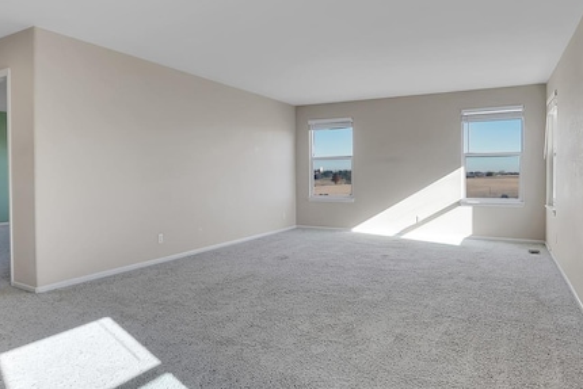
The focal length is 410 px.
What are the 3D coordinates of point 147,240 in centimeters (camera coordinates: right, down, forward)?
(-171, 54, 481)

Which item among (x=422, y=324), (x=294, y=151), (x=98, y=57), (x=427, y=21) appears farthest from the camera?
(x=294, y=151)

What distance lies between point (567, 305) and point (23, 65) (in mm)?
5125

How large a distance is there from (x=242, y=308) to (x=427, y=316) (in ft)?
4.76

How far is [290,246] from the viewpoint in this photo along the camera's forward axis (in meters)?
6.11

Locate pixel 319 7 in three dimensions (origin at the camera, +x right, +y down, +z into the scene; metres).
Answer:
(0.22, -1.51, 3.23)

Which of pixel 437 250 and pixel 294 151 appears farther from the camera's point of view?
pixel 294 151

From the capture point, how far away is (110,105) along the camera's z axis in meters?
4.31

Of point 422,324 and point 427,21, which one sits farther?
point 427,21

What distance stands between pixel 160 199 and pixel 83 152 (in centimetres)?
114

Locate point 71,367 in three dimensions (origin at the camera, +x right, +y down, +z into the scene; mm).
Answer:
(-1241, 974, 2312)

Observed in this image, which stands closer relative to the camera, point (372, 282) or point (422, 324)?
point (422, 324)

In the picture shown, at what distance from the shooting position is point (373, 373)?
2.26m

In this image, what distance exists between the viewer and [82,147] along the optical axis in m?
4.05

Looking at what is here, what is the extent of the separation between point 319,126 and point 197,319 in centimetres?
547

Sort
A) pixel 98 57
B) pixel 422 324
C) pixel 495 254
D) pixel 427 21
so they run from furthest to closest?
1. pixel 495 254
2. pixel 98 57
3. pixel 427 21
4. pixel 422 324

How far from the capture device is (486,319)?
306 cm

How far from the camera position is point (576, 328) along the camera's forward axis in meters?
2.84

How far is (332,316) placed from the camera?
314 centimetres

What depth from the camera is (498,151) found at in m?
6.44

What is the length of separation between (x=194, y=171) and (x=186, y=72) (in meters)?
1.31

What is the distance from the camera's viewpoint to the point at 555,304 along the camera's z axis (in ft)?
11.0

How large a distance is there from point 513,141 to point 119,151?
5.68m
